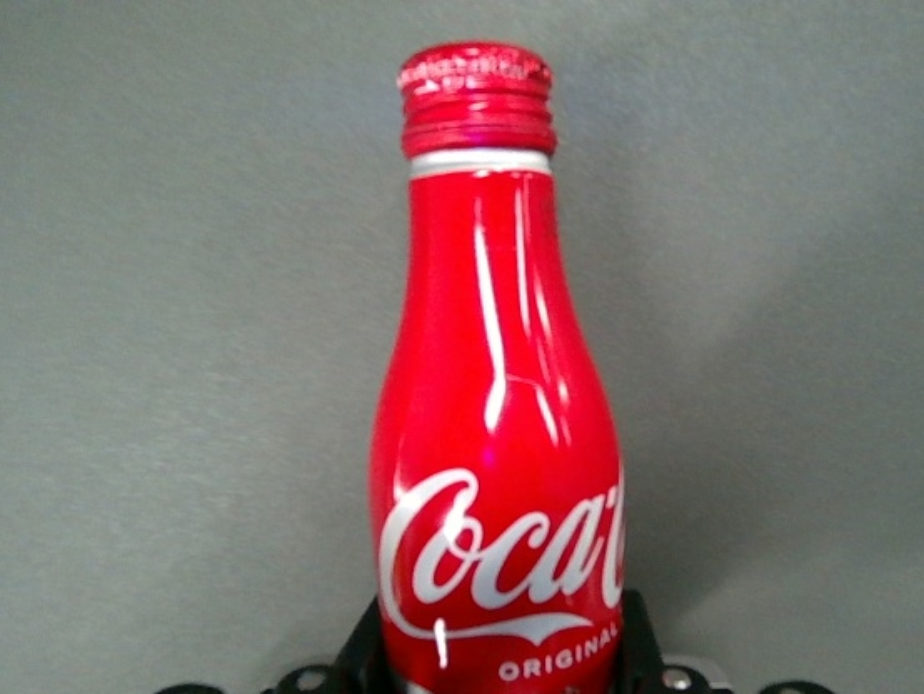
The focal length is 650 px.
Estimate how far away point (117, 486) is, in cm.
15.6
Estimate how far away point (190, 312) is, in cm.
14.9
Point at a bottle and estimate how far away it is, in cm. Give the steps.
Pixel: (494, 446)
Edges: (376, 421), (611, 421)
Apparent size = 611 - 376 = 235 px
Actual size ~ 3.9 cm
Distance from the camera = focal length * actual size / apparent size = 650 * 3.9 / 235 = 10.8 cm
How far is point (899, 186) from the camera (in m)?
0.15
